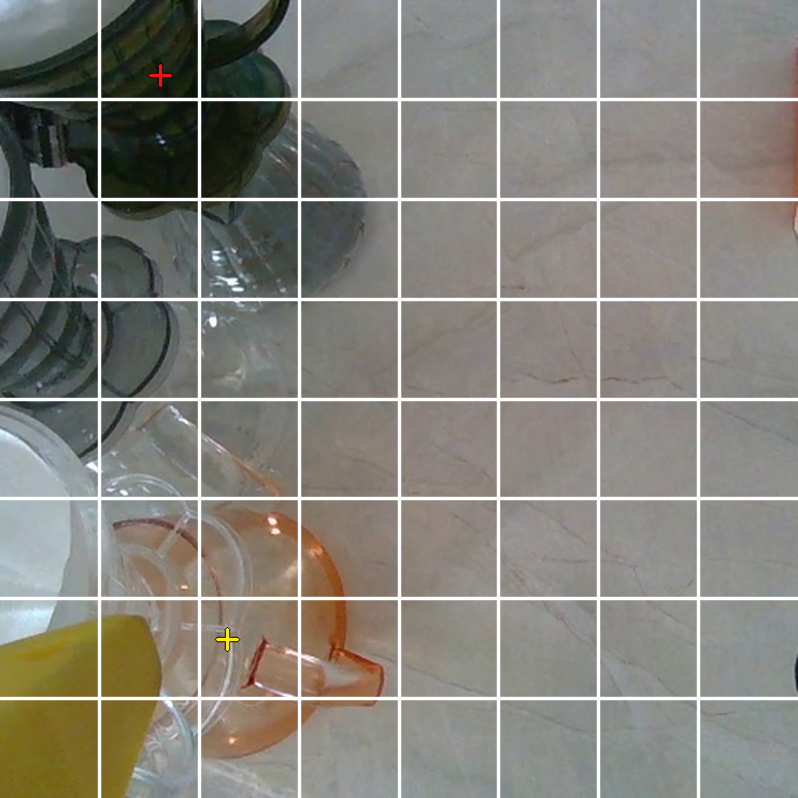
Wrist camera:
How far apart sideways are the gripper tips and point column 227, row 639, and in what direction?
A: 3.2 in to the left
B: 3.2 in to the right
A
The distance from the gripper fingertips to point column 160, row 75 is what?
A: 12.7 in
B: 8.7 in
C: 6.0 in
B
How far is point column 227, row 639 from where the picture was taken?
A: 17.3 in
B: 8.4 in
B
